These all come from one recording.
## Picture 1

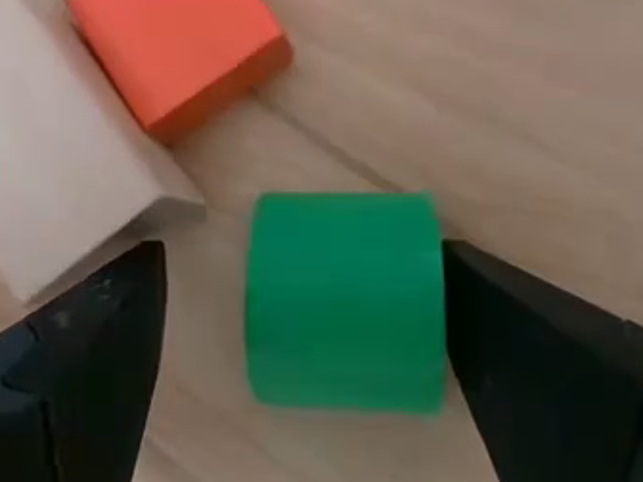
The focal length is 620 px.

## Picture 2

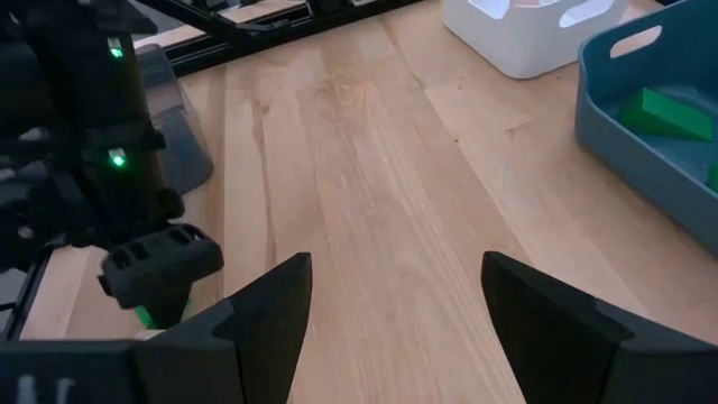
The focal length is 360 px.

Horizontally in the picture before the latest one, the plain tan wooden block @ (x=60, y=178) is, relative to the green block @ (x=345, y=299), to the left.
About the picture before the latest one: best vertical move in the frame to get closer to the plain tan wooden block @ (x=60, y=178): up
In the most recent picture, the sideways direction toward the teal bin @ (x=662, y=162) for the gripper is right.
